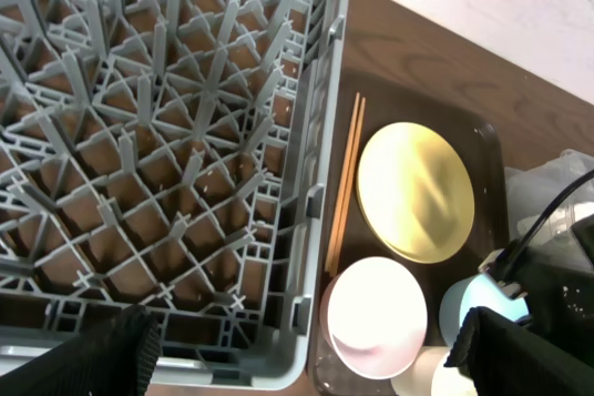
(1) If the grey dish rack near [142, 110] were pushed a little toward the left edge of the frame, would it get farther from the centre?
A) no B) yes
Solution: B)
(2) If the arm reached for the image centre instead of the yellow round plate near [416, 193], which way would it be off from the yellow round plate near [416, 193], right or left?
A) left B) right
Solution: A)
